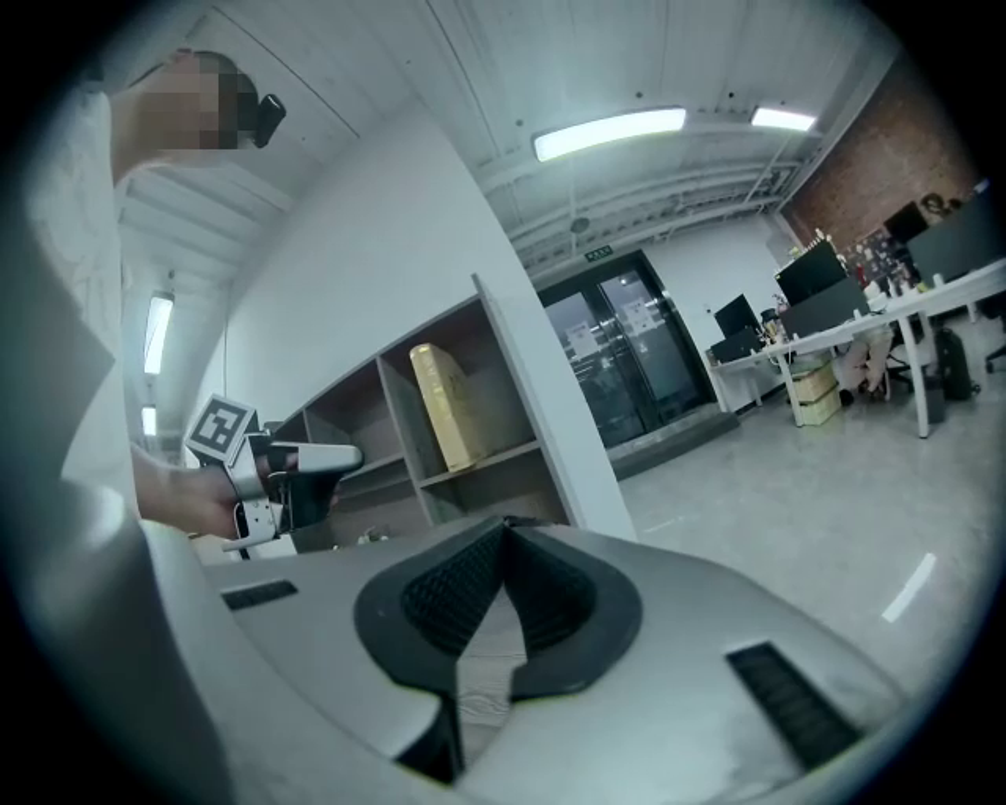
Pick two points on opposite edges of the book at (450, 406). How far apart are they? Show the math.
True span ≈ 22.0 cm
Edge pixels: (430, 345), (469, 464)
Span in the image = √((469 − 430)² + (464 − 345)²) = 125 px
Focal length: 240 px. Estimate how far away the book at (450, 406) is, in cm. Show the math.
Depth = focal length × true span / span in the image = 240 × 22.0 / 125 = 42.2 cm
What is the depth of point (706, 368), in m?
2.563
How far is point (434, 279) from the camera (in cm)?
60.2
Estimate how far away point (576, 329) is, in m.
3.238
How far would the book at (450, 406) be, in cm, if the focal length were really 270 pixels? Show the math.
Depth = focal length × true span / span in the image = 270 × 22.0 / 125 = 47.5 cm
